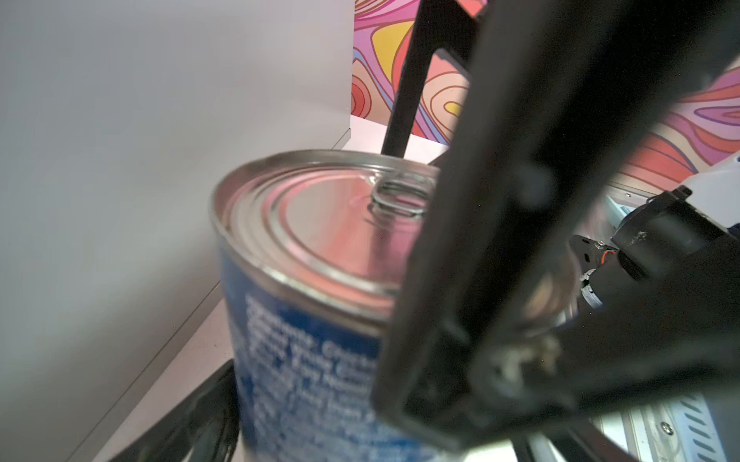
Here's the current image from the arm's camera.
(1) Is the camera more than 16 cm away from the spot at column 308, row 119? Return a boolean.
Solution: true
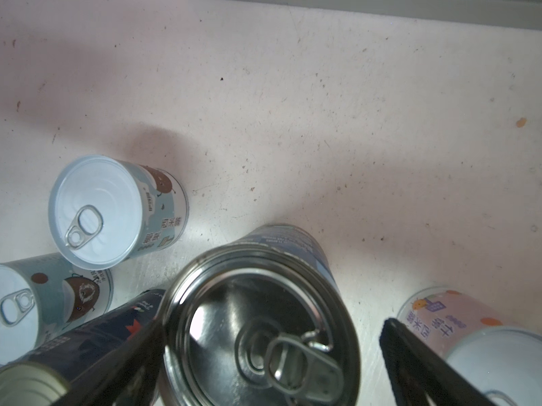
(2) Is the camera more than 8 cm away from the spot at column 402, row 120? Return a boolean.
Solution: true
